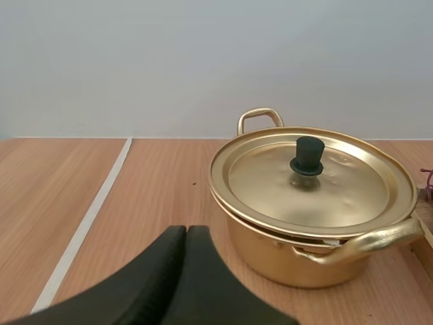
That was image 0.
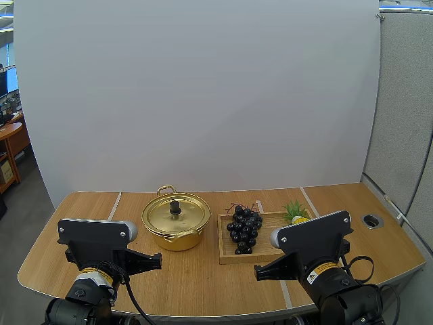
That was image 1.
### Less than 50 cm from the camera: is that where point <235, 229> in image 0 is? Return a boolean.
true

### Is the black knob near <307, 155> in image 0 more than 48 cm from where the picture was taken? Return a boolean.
false

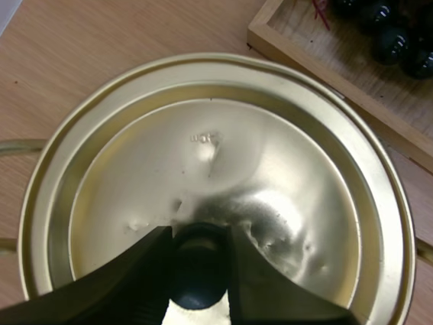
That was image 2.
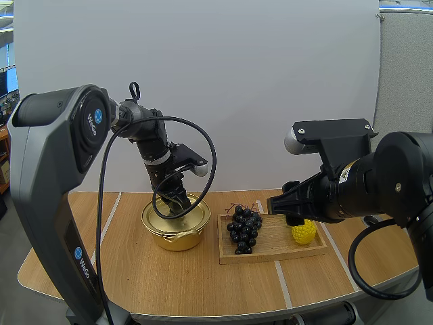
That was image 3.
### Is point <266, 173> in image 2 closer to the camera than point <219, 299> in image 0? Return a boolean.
false

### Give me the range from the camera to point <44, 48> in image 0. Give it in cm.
about 43.6 cm

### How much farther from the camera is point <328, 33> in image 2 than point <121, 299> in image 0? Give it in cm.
11.4 cm

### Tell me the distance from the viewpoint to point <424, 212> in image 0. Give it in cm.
about 33.7 cm

